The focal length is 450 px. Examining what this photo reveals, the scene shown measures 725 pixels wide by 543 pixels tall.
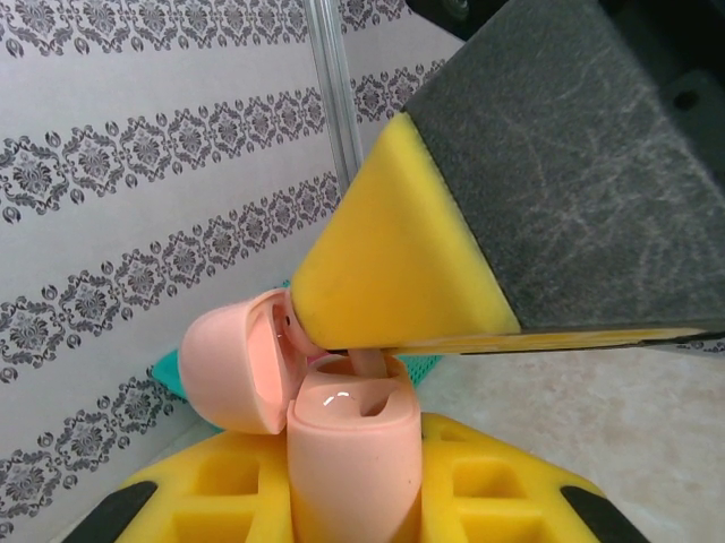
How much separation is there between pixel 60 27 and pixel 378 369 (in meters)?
0.51

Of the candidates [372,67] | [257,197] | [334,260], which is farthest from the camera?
[372,67]

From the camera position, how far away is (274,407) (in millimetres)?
68

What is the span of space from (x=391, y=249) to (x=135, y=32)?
54.4 centimetres

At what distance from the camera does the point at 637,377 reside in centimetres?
50.1

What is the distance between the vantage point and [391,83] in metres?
0.68

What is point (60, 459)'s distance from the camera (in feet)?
1.46

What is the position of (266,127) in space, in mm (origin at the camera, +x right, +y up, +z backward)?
(-126, 212, -636)

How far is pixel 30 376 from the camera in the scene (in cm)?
42.0

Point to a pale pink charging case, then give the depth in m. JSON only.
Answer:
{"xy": [351, 451], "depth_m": 0.059}

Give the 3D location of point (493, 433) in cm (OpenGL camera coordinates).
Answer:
(14.5, -16.6, -46.5)

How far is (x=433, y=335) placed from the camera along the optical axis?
0.205 ft

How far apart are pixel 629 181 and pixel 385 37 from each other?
0.69 metres

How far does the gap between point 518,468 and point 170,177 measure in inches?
21.15

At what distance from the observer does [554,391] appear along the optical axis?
505 millimetres

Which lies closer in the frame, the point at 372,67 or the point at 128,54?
the point at 128,54

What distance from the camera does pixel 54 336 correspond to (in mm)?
435

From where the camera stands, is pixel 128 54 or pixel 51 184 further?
pixel 128 54
